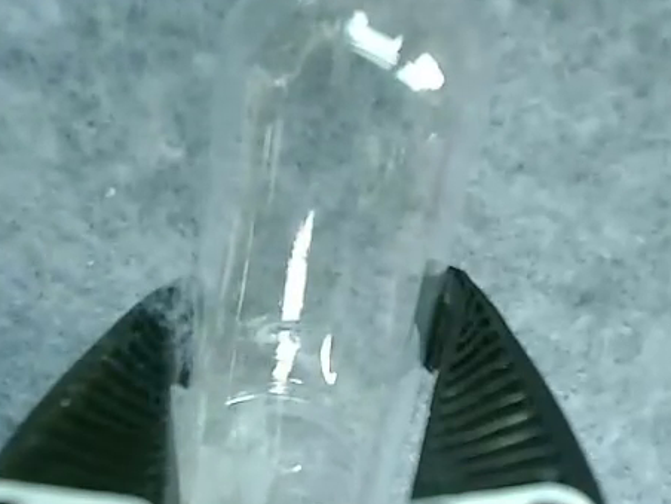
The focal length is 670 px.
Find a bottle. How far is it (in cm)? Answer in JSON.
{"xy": [351, 72], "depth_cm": 11.6}
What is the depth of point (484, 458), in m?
0.09
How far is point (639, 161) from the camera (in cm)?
13.3
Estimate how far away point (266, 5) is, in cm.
11.8
